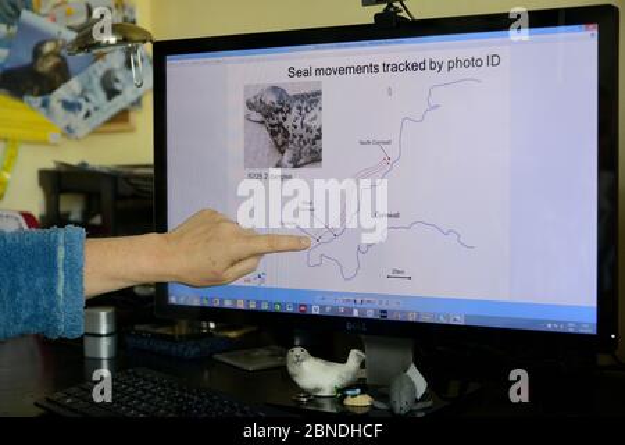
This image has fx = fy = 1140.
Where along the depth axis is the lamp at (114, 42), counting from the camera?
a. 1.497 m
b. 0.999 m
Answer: a
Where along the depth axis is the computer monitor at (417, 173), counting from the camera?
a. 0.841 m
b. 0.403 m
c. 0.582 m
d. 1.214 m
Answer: d
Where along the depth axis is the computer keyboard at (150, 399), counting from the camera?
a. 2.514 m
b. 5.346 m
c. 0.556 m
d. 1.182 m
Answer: d
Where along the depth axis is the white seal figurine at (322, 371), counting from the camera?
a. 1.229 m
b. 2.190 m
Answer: a
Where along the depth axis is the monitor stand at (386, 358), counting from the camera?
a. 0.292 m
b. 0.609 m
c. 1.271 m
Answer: c
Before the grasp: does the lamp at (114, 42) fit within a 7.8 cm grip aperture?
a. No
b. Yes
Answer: a
